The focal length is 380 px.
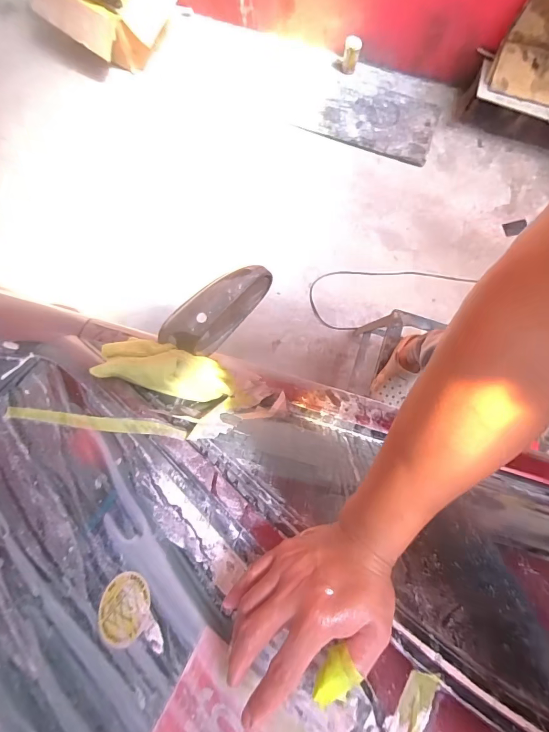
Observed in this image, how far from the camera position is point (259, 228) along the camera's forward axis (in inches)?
79.40

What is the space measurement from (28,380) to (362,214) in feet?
5.504

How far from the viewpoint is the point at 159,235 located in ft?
7.829

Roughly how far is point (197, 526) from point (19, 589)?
246 mm

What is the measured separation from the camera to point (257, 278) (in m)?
0.604

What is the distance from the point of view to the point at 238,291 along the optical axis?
1.926 feet

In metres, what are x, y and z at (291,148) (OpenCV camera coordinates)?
(0.086, -1.102, 1.905)

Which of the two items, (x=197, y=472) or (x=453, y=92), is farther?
(x=453, y=92)

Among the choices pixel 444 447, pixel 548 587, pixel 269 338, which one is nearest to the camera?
pixel 444 447

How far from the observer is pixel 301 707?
0.284m

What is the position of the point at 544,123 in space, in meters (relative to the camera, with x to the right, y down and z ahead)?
(1.332, -1.195, 1.860)

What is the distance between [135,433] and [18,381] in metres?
0.363

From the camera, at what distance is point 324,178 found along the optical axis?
188.2 centimetres

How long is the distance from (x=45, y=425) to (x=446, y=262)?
1.842 metres

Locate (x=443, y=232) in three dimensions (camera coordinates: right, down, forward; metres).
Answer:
(0.850, -0.670, 1.893)

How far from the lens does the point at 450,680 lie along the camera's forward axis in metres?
0.279

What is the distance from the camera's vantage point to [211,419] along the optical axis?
0.518 meters

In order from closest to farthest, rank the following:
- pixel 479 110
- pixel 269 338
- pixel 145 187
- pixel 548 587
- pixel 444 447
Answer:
1. pixel 444 447
2. pixel 548 587
3. pixel 269 338
4. pixel 479 110
5. pixel 145 187

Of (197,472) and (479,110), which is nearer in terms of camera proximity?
(197,472)

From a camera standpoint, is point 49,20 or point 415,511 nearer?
point 415,511

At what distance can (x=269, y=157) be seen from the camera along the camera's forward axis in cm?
187.8

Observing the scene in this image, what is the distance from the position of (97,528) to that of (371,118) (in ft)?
7.586

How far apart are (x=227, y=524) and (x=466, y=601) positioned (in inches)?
9.20
